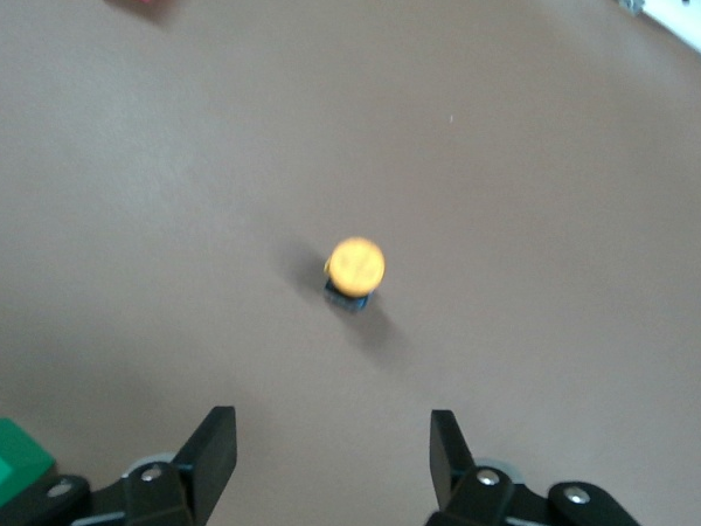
What depth does the camera see point (136, 378) at? Measure in inches.
Answer:
13.4 in
Give the depth of point (49, 311) relative to the camera. Measure in inches.
Answer:
13.8 in
So how far away from us is point (312, 292) in this picture? Measure in inches.
Answer:
14.8 in
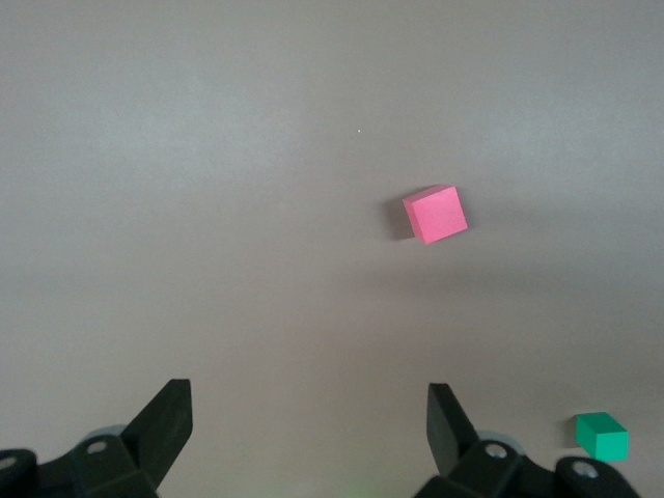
What depth does the camera see point (629, 306) at? Measure in inches.
Answer:
24.3 in
Give the depth of point (470, 267) relative to the camera. Measure in inches.
Answer:
23.5 in
So how far away from us is point (328, 241) in this picture? Measure in inches.
Answer:
23.0 in
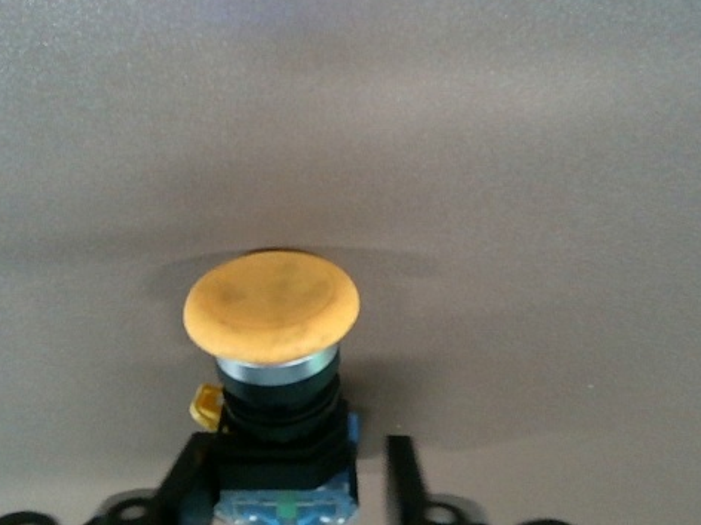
What depth does the camera see point (639, 43) at? Measure in inches.
Answer:
4.7 in
Give the depth of point (410, 183) relative to the camera. Measure in inches.
Answer:
5.3 in
So how far away from us is point (375, 245) in this picture? Measure in inches.
Answer:
5.5 in
